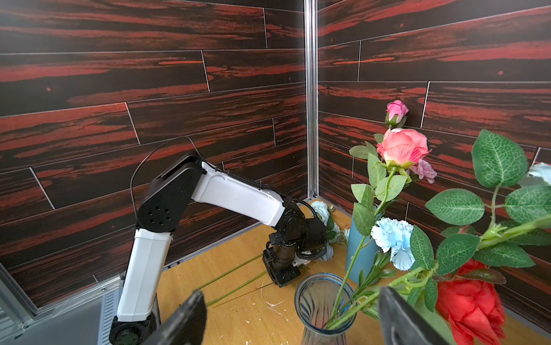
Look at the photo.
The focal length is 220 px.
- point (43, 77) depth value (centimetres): 53.2
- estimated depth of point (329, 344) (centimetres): 31.8
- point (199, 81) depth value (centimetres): 70.0
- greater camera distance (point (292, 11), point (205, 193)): point (292, 11)
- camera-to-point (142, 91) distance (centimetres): 63.4
